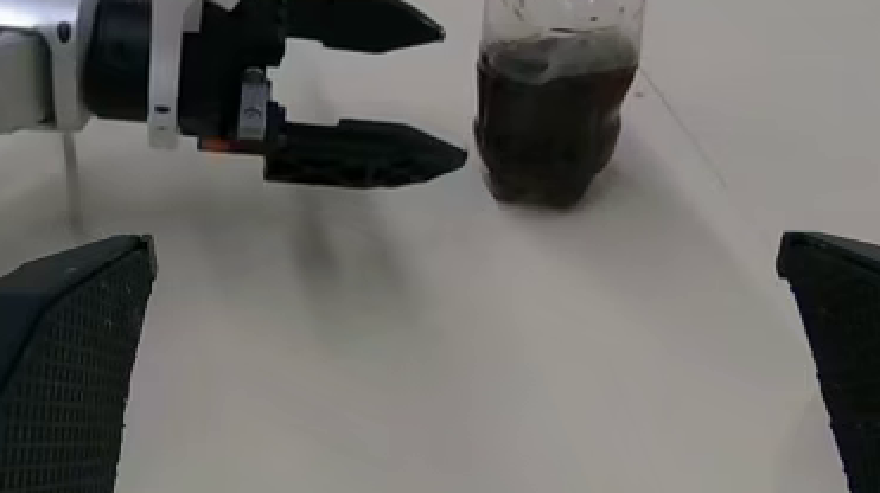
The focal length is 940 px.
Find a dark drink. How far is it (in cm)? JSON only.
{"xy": [546, 91], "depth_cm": 38.2}
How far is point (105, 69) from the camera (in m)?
0.341
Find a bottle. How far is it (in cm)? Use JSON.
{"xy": [563, 17], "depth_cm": 36.4}
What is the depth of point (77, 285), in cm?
8.2
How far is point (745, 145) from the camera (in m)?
0.464
